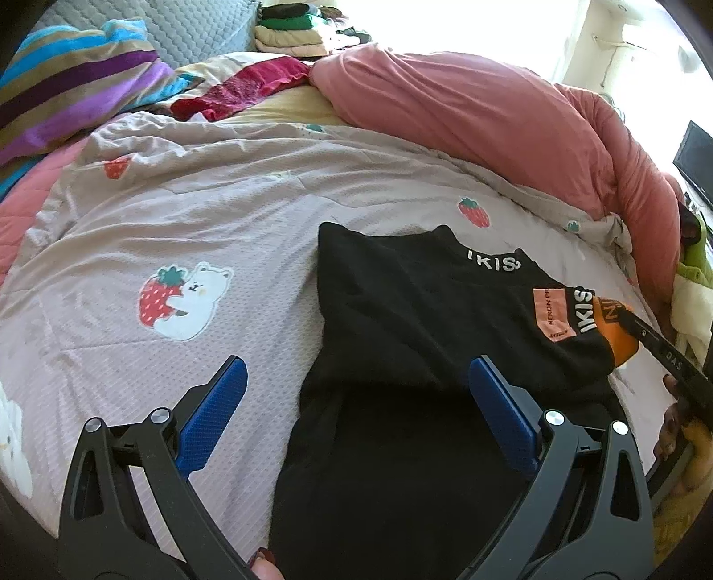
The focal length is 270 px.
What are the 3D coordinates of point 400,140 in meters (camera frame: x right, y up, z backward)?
(0.089, 0.287, -0.487)

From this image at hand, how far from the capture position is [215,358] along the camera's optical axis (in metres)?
0.185

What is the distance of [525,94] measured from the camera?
35.8 cm

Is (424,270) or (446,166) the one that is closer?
(424,270)

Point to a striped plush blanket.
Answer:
(75, 89)

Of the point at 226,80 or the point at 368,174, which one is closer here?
the point at 368,174

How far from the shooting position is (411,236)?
0.310 meters

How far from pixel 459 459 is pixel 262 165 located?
0.408 metres

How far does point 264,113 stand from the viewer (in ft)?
1.690

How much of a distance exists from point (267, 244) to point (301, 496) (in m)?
0.233

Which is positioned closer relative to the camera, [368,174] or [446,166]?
[368,174]

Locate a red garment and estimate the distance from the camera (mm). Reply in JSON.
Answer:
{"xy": [250, 89], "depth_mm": 559}

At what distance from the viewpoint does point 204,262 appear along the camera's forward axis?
246 millimetres

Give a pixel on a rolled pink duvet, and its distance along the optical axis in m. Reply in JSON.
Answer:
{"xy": [490, 111], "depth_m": 0.392}

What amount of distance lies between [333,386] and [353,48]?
82.7 centimetres

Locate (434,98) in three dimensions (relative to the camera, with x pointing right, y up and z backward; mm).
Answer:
(148, 350, -415)

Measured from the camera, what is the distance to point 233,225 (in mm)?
284

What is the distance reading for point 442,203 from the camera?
402 mm

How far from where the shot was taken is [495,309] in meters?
0.253

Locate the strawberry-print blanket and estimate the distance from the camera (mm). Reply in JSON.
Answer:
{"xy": [178, 214], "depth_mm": 261}

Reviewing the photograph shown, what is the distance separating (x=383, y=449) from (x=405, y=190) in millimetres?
349
